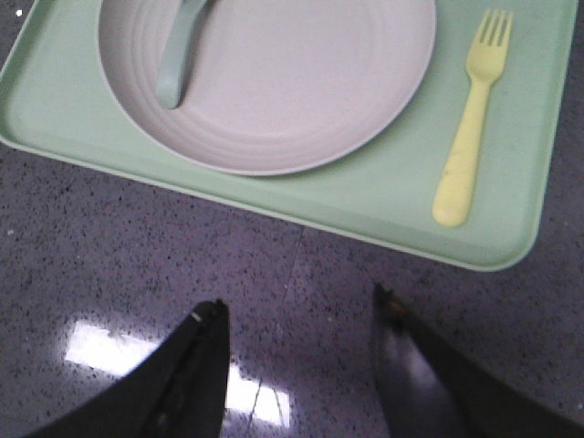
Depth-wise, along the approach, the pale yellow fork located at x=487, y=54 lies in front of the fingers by 23.7 centimeters.
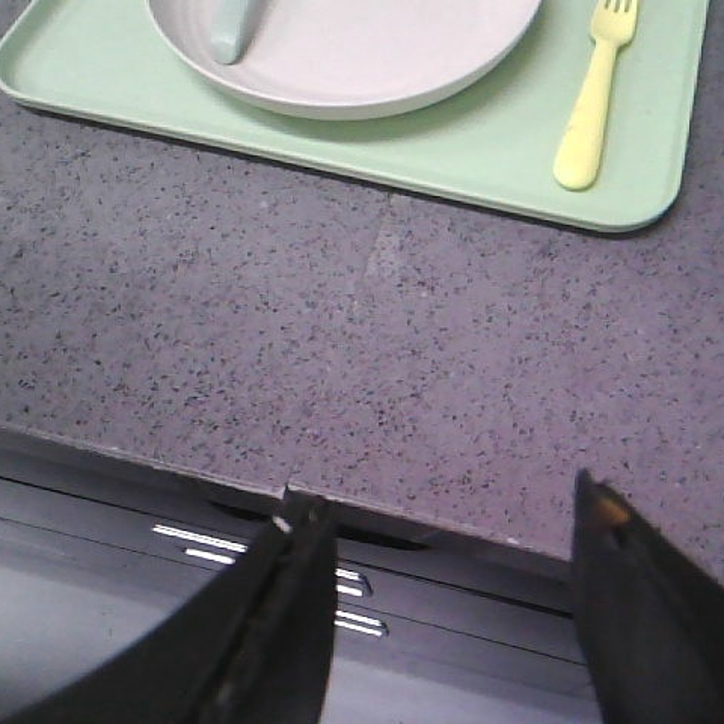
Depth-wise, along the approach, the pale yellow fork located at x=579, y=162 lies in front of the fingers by 28.9 centimeters.
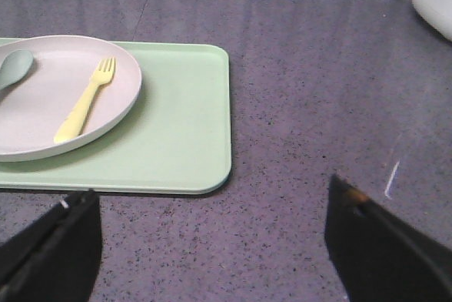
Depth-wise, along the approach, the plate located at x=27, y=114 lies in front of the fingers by 29.9 centimeters.
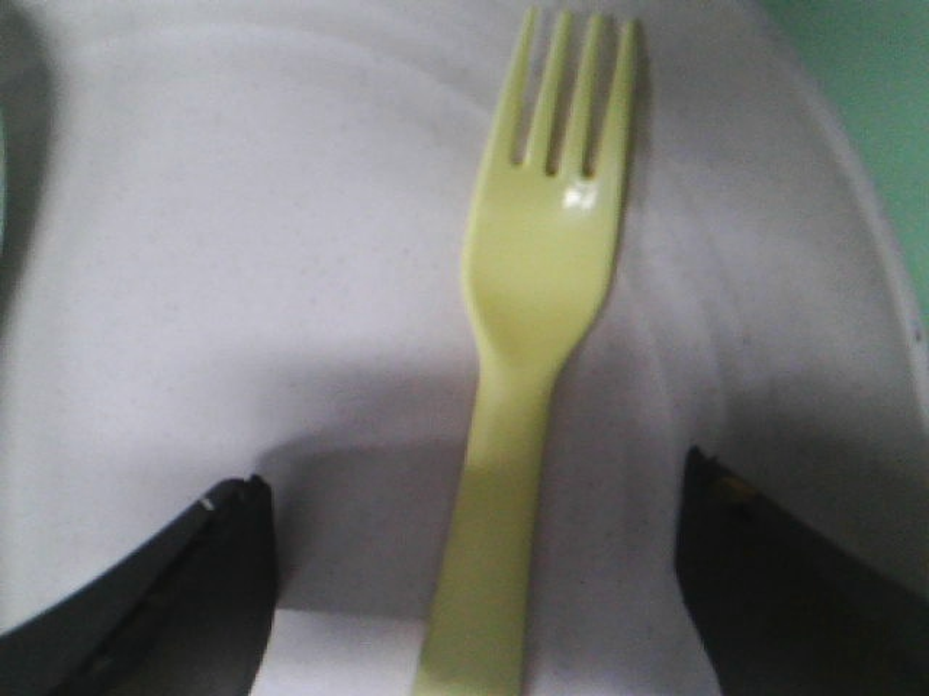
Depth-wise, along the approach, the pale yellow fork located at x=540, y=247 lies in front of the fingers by 1.8 centimeters.
